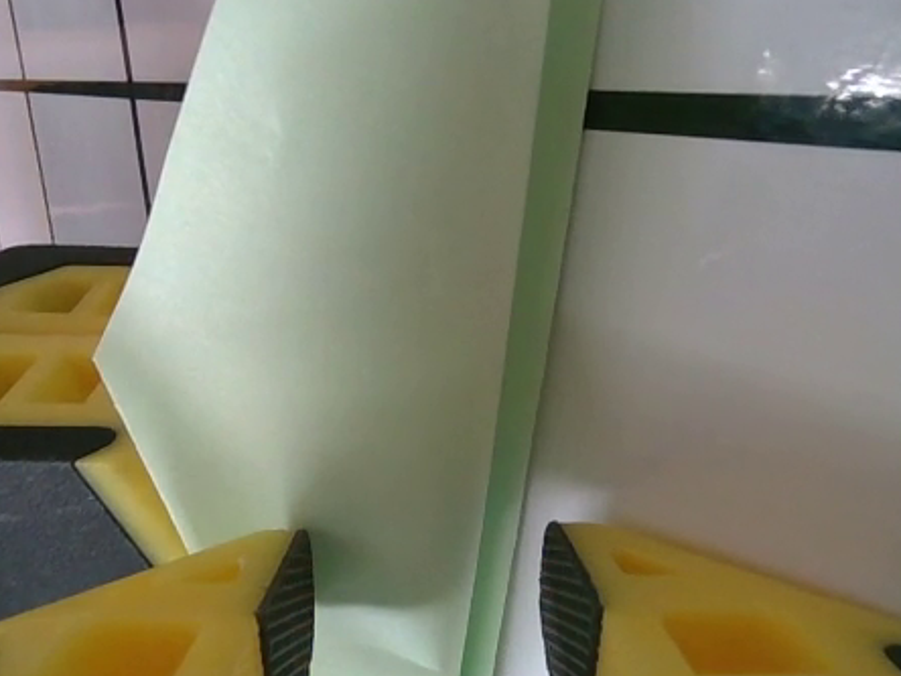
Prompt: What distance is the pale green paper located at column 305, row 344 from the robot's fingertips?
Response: About 3.1cm straight-line.

